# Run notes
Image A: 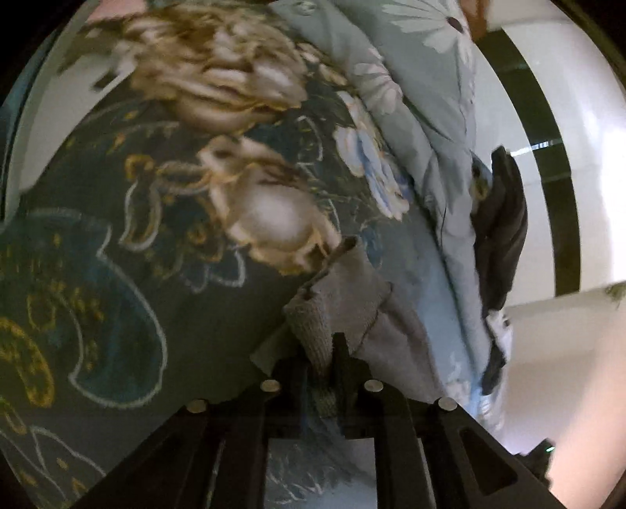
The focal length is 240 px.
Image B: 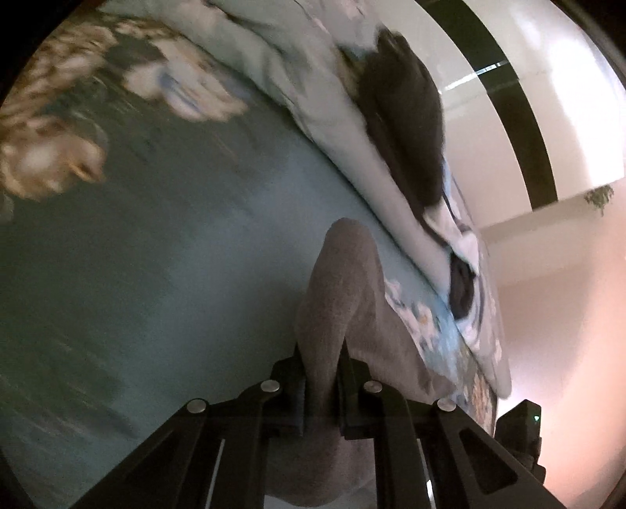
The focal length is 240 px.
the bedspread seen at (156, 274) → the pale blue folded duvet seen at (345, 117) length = 30.0 centimeters
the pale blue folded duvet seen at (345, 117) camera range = 28.5 centimeters
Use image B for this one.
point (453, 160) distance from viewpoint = 126.5 centimeters
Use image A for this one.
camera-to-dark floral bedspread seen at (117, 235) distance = 7.8 centimeters
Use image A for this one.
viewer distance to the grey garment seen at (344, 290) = 16.4 centimeters
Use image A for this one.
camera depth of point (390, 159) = 29.1 centimeters
